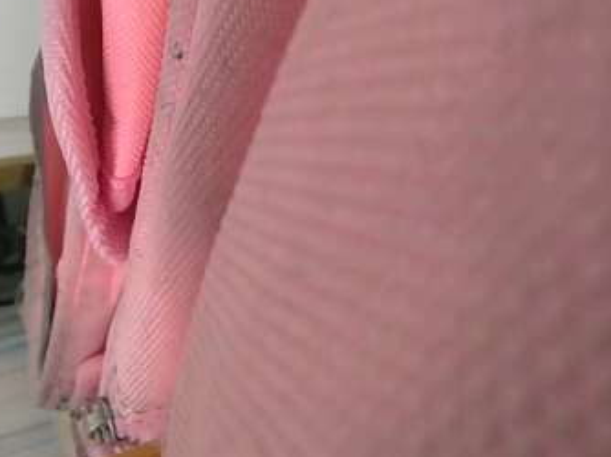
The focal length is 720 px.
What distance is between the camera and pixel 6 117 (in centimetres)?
59.2

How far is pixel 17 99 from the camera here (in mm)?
581

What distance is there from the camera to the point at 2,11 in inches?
19.10

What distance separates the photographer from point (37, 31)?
1.709ft

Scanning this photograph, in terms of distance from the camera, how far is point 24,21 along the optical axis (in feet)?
1.66
